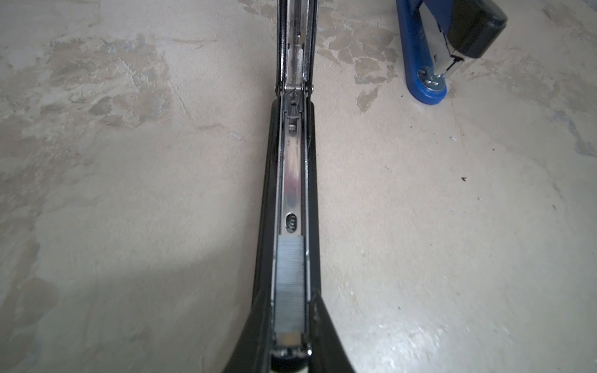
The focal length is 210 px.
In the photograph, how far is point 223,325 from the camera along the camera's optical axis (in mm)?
113

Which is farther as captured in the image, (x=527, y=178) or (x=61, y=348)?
(x=527, y=178)

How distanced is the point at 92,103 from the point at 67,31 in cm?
6.7

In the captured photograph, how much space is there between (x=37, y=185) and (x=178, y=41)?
0.13 meters

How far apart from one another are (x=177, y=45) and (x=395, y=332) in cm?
24.4

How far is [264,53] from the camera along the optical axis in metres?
0.18

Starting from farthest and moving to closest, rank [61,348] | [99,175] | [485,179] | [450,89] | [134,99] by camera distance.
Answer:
[450,89] → [485,179] → [134,99] → [99,175] → [61,348]

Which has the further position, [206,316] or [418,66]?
[418,66]

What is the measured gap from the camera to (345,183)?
0.16 meters

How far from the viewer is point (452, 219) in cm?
16.9

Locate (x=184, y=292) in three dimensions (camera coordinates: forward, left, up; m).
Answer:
(0.113, 0.061, -0.053)

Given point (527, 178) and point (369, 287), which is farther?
point (527, 178)

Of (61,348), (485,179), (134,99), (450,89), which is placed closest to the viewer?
(61,348)

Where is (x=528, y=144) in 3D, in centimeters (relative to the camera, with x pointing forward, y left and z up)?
(22.0, -22.3, 3.9)

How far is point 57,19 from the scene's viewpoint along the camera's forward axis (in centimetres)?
14.8

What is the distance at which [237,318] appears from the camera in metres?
0.12

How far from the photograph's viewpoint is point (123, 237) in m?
0.12

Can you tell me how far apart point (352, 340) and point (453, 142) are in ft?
0.57

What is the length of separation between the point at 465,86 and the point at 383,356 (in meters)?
0.25

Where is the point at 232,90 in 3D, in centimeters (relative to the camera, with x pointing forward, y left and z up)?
(16.2, 5.2, 6.9)

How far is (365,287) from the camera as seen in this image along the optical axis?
137mm

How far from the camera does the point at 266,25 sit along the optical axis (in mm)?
194

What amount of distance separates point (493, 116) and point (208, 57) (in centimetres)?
27.5
